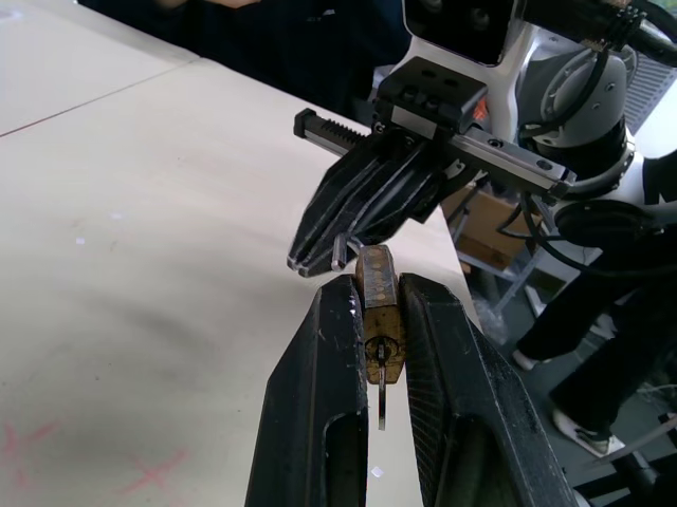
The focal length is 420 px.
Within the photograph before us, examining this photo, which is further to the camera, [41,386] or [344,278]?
[41,386]

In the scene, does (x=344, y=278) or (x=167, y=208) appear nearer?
(x=344, y=278)

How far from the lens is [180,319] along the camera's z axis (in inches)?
8.61

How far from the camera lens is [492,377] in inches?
2.54

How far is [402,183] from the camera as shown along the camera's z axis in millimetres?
153

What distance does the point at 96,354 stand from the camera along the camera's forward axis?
0.605 feet

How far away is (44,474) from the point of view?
143 mm

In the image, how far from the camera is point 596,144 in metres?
0.255

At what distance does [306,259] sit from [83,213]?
0.199 metres

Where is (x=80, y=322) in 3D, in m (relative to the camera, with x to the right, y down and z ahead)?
(-0.121, 0.031, 0.194)

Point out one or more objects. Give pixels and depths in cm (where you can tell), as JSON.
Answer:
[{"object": "thin silvery key", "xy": [380, 399]}, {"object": "padlock", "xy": [378, 310], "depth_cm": 8.6}]

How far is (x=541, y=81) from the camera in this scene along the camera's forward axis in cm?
22.1

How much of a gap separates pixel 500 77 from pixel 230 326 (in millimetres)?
177

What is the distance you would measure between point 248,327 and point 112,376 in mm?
72

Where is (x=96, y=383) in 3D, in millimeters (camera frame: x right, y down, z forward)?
(-102, 54, 174)

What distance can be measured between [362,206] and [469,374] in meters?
0.085

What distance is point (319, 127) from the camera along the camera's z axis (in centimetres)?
19.6

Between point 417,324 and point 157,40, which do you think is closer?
point 417,324
